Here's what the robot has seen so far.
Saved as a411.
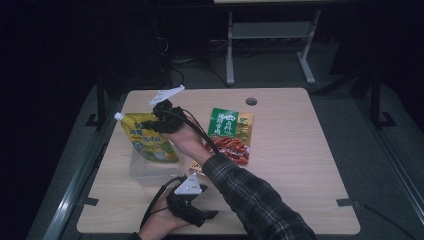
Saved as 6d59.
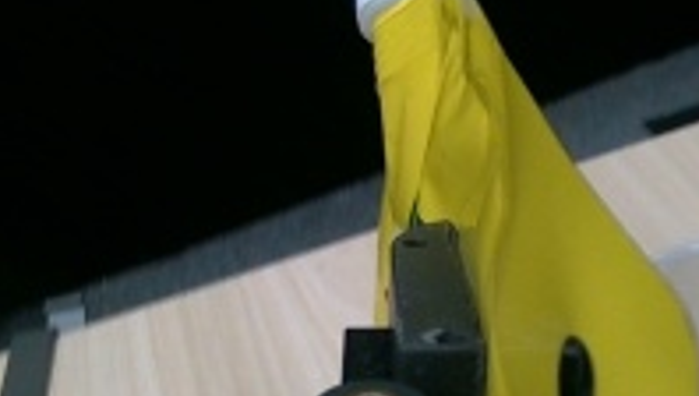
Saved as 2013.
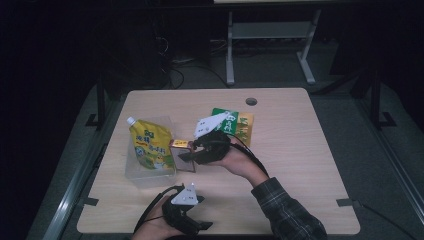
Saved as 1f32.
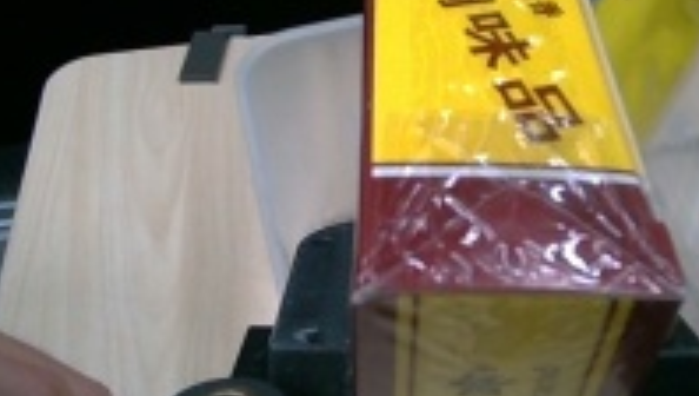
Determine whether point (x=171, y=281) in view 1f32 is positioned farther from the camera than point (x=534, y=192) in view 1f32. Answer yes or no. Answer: Yes.
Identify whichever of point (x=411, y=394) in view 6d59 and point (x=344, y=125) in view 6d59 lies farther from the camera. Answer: Point (x=344, y=125) in view 6d59.
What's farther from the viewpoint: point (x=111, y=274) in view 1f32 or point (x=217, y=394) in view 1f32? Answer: Point (x=111, y=274) in view 1f32.
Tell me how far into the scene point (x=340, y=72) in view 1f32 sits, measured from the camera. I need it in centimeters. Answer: 29.6 centimeters.
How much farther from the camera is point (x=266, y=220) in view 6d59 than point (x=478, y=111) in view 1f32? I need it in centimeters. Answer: 95.1 centimeters.
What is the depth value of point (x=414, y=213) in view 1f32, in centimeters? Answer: 6.0 centimeters.
